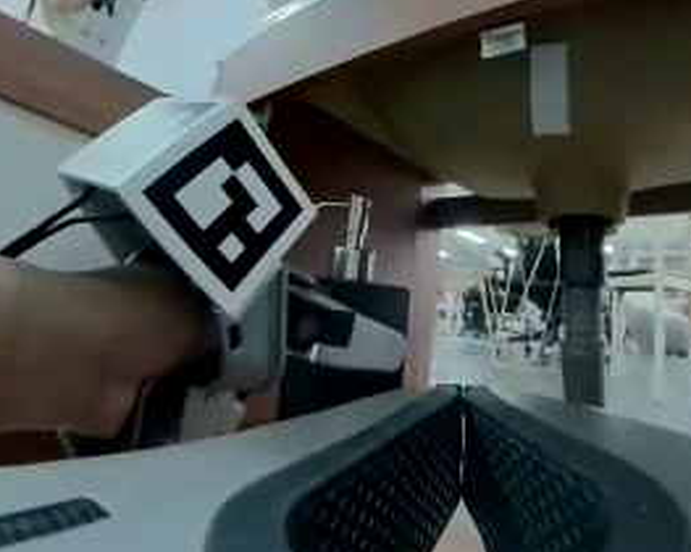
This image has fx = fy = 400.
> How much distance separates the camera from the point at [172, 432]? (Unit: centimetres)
The point at [172, 432] sits about 18.5 centimetres away.
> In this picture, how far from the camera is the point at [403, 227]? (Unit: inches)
About 21.6 inches from the camera.
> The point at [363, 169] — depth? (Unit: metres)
That's 0.492 metres.
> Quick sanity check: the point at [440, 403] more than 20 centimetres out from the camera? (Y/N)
N
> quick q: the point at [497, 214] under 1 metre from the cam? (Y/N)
Y
